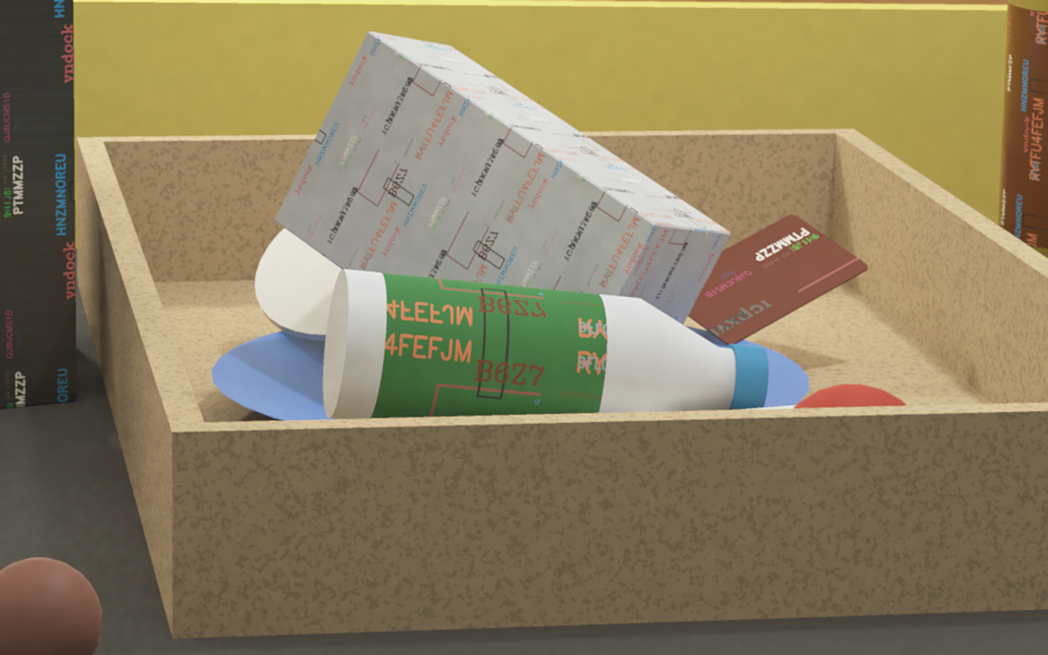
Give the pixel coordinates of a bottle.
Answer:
(518, 353)

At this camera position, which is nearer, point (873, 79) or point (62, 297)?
point (62, 297)

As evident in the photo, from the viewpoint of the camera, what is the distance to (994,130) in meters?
2.09

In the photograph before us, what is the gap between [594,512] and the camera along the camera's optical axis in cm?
134.9

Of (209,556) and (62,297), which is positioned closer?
(209,556)

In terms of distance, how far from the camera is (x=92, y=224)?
177.5 cm

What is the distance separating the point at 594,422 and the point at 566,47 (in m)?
0.75

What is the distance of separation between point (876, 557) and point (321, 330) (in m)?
0.40

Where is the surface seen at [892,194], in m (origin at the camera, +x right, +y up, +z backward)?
(0.179, 0.065, -1.841)

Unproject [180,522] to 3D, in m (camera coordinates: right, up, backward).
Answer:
(-0.120, -0.068, -1.324)

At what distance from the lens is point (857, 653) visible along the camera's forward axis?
4.362ft

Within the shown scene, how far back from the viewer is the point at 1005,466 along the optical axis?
1371mm

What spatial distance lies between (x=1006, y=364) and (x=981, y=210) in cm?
45.0

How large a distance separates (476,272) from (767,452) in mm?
267

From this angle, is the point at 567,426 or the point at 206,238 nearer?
the point at 567,426

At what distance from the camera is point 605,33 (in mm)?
2066

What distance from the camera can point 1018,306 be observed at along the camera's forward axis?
164.2 centimetres

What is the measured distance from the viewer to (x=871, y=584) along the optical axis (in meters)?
1.37
